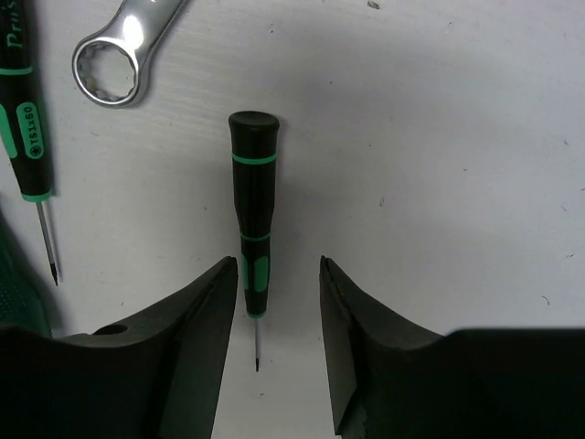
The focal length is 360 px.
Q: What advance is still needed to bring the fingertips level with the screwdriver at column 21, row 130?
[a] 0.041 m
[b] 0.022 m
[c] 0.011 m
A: b
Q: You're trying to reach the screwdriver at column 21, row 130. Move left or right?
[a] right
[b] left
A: b
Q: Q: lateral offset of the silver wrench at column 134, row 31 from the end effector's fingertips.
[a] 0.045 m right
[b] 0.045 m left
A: b
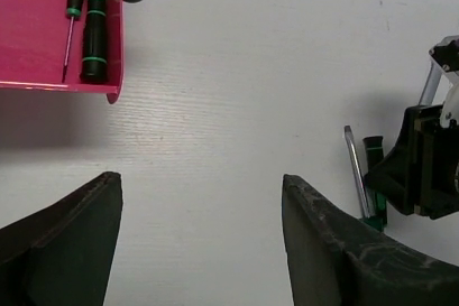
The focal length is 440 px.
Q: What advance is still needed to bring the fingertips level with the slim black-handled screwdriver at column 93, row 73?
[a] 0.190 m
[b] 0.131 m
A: b
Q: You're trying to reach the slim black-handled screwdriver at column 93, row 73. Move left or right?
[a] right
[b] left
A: b
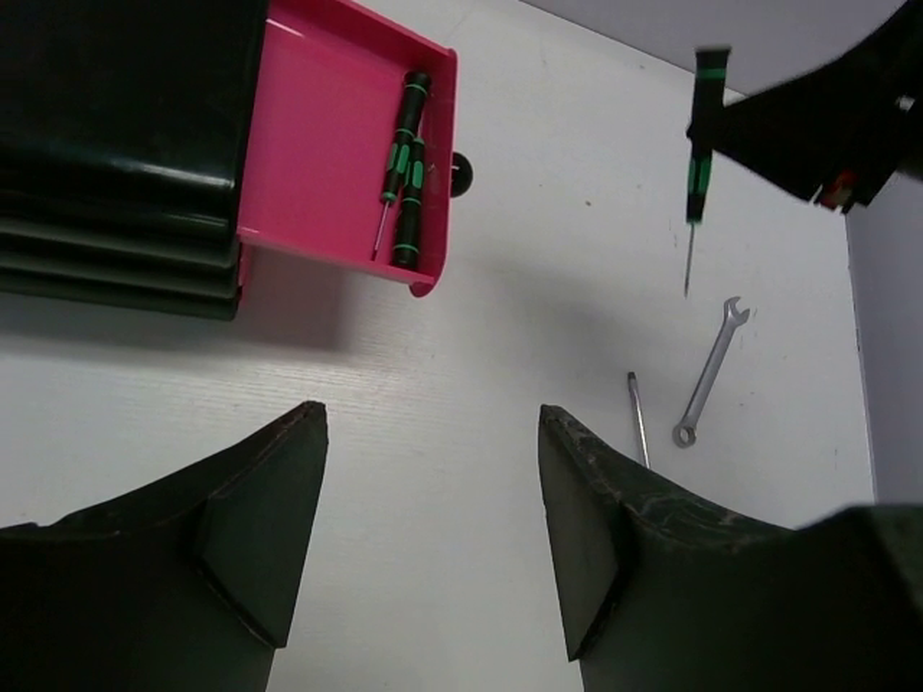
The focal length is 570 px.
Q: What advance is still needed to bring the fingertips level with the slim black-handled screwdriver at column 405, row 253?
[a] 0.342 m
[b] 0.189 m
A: b
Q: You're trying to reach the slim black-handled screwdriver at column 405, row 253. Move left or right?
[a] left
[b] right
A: a
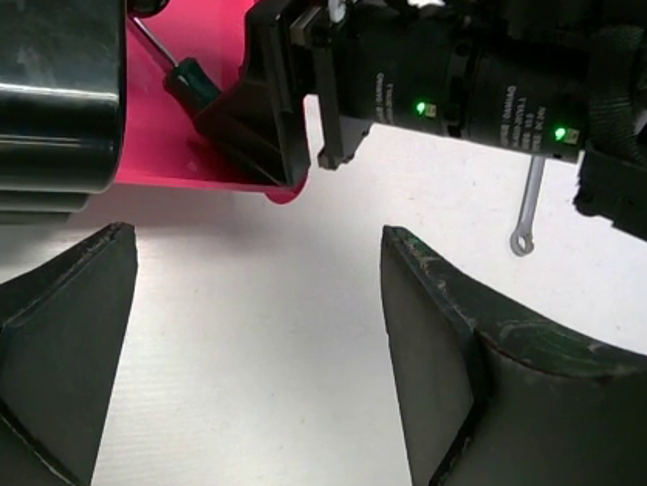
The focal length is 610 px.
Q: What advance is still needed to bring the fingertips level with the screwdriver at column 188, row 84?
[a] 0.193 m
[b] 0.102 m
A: a
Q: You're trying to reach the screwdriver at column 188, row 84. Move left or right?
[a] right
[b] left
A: b
